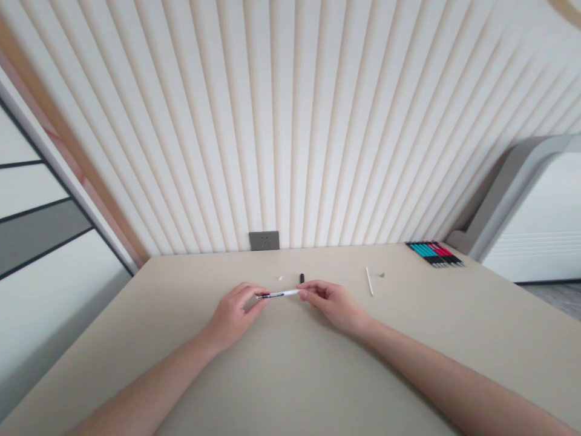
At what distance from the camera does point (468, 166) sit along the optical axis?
0.508m

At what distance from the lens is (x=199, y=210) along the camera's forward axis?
490 millimetres

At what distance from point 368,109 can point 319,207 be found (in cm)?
75.7

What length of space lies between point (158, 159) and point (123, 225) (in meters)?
0.287

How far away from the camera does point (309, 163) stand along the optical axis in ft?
3.755

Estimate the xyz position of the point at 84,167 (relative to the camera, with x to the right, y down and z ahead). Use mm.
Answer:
(-451, -146, 392)

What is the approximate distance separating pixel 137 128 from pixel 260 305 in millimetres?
500

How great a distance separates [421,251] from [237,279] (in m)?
0.551

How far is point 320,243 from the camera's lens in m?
1.584

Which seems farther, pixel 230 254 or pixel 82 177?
pixel 230 254

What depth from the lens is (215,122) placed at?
364 millimetres

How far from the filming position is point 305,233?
4.917 feet

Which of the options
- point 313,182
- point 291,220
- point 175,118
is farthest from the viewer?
point 291,220

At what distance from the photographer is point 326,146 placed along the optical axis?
3.551 feet

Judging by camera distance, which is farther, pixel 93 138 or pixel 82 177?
pixel 82 177

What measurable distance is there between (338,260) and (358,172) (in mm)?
907

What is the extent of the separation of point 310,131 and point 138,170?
0.899m

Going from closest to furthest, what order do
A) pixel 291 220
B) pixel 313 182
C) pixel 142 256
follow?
pixel 142 256 → pixel 313 182 → pixel 291 220

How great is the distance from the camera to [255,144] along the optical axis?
39.88 inches

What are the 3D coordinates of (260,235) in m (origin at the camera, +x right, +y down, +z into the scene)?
(-0.088, 0.066, 0.559)

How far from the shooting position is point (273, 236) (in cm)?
56.5

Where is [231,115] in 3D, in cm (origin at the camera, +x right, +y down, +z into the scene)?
(-11.4, -26.2, 35.8)

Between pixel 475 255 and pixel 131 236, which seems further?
pixel 475 255
